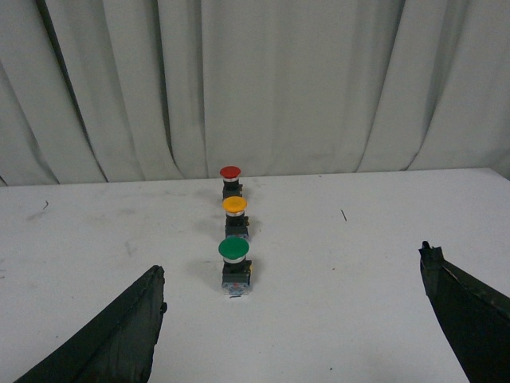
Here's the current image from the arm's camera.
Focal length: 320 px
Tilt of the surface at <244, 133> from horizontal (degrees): 80 degrees
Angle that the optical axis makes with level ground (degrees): 30 degrees
